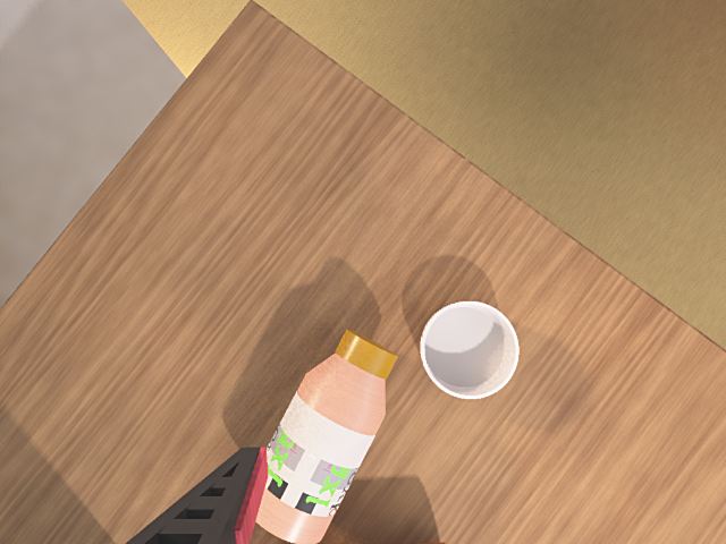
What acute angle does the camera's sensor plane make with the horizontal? Approx. 4°.
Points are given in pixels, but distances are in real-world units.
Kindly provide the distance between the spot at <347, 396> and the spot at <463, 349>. Approx. 0.08 m.
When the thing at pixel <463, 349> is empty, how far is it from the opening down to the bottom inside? Approx. 0.02 m.
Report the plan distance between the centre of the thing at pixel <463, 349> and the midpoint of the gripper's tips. Approx. 0.03 m.
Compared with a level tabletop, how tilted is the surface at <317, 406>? Approx. 26°.
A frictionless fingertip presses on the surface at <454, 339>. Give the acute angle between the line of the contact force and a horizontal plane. Approx. 90°.
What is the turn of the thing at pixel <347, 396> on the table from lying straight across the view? Approx. 62°.
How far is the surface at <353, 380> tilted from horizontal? Approx. 27°.
